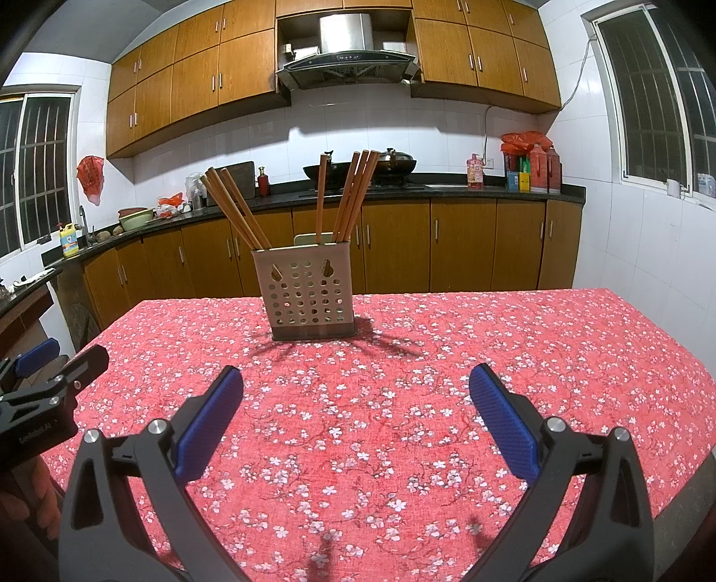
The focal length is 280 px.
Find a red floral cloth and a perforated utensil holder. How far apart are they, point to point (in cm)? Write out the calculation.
Red floral cloth: at (356, 463), depth ≈ 21.1 cm
Perforated utensil holder: at (307, 289), depth ≈ 37.7 cm
Offset across the image ≈ 17.0 cm
Depth offset = 37.7 − 21.1 = 16.6 cm
Total distance = √(offset across the image² + depth offset²) = √(17.0² + 16.6²) = 23.8 cm
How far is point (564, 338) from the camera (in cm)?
34.6
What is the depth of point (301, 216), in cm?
145.0
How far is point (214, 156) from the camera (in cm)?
180.5
